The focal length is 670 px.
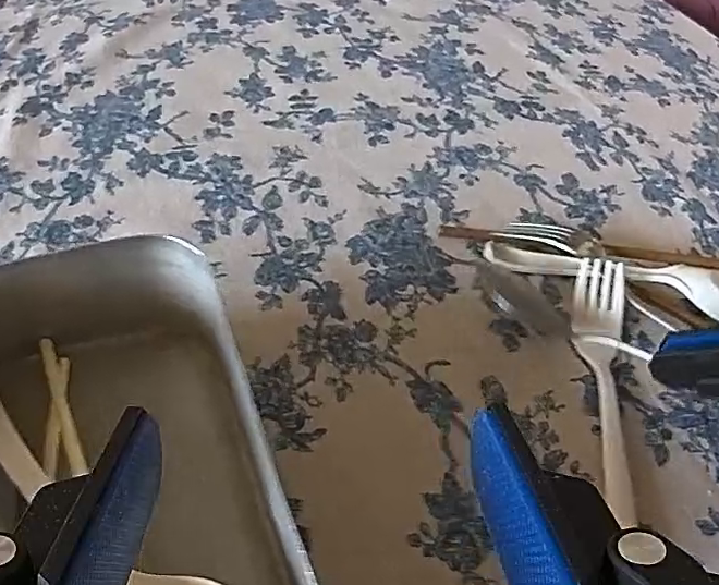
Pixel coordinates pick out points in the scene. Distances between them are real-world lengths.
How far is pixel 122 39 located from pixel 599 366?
1.356ft

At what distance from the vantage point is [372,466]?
0.244m

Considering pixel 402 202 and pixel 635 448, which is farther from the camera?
pixel 402 202

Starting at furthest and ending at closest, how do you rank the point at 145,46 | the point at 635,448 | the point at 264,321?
the point at 145,46 > the point at 264,321 > the point at 635,448

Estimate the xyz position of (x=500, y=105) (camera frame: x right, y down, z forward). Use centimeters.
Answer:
(9.3, -12.1, 42.1)

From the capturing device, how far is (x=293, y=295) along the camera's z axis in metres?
0.301

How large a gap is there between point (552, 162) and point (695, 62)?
253mm

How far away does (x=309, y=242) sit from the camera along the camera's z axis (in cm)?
32.6

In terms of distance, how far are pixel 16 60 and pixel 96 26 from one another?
75 millimetres

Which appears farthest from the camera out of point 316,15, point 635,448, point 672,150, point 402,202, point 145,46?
point 316,15

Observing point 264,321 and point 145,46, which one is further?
point 145,46

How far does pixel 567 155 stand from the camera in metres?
0.392

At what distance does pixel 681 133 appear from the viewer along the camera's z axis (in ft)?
1.387

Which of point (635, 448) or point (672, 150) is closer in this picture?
point (635, 448)

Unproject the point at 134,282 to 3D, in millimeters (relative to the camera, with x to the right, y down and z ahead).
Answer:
(-88, -3, 254)

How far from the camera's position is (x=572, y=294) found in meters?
0.312

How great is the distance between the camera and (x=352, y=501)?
23.4 cm

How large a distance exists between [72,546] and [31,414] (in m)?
0.188

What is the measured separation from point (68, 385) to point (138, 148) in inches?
6.60

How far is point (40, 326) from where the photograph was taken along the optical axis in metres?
0.253

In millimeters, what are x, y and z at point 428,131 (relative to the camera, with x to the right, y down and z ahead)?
(43, -97, 398)

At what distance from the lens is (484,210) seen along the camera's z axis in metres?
0.350

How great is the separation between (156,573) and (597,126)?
373 mm
